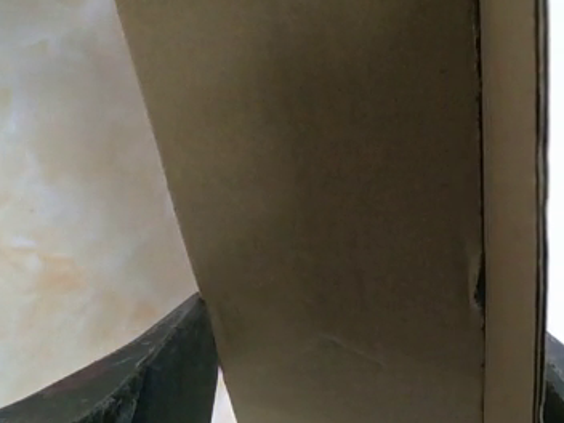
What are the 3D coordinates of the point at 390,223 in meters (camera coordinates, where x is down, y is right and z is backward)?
(0.002, 0.018, -0.101)

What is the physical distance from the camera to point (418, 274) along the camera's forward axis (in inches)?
4.03

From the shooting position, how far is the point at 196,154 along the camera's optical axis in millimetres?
111

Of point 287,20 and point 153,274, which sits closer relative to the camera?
point 287,20

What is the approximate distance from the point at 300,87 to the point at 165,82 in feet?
0.079

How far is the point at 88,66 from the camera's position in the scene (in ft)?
0.912

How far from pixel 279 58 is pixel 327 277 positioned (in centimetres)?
3.9

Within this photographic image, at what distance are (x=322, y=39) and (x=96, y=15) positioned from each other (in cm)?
21.1

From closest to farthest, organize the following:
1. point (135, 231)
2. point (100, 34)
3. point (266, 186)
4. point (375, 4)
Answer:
1. point (375, 4)
2. point (266, 186)
3. point (100, 34)
4. point (135, 231)

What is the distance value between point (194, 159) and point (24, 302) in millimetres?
184

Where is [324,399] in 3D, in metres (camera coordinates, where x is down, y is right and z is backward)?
(0.038, 0.009, -0.125)

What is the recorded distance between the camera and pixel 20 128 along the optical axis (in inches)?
10.18

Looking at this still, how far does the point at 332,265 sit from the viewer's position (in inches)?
4.29

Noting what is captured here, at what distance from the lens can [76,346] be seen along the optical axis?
287 millimetres

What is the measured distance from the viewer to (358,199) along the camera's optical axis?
0.101 metres

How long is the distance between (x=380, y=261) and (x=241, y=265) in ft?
0.091

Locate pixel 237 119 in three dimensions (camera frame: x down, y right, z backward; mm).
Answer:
(-15, -7, -105)

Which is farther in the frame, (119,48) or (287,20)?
(119,48)

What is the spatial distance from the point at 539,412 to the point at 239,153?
0.064m

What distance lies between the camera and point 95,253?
0.290 m

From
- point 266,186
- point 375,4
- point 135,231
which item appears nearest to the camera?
point 375,4

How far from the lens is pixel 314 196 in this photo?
0.343ft
